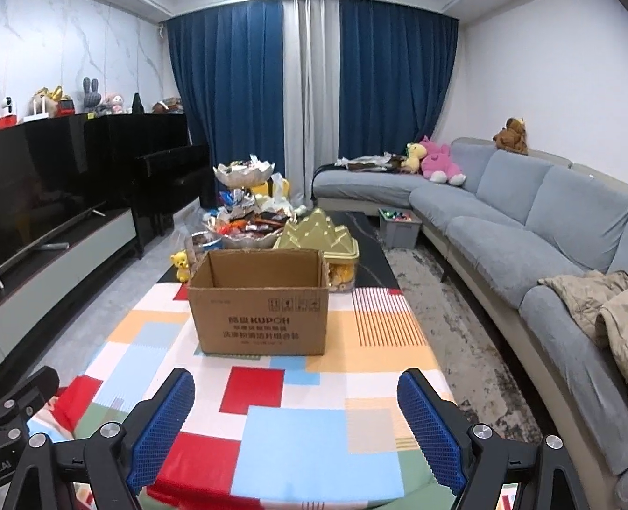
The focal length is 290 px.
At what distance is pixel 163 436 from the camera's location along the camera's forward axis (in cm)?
7.3

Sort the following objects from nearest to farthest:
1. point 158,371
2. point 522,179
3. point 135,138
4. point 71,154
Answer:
1. point 158,371
2. point 71,154
3. point 522,179
4. point 135,138

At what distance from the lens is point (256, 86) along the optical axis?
2.497 meters

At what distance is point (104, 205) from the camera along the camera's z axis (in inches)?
67.79

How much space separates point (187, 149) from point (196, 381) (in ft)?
7.711

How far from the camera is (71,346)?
97.7 cm

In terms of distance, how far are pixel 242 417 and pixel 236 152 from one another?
2.773 m

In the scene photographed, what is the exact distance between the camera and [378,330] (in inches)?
22.97

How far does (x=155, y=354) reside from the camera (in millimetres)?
488

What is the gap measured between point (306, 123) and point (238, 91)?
762 millimetres

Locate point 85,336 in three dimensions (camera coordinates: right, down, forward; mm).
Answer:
(-1141, 371, 1063)

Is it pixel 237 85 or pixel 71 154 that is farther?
pixel 237 85

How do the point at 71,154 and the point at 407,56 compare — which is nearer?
the point at 71,154

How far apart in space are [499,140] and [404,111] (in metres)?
1.114

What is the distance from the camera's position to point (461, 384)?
2.927 ft

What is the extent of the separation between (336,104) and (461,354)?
8.303ft

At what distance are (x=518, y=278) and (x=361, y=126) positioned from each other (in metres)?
2.341

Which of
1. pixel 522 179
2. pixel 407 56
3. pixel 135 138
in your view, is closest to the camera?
pixel 522 179

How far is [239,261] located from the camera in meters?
0.577

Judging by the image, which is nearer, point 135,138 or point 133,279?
point 133,279

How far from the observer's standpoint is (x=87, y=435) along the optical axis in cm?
28.6

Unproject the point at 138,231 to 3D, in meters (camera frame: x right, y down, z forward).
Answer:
(-1.257, -0.203, 1.801)

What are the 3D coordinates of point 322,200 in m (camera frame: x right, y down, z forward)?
(0.068, -0.429, 2.245)
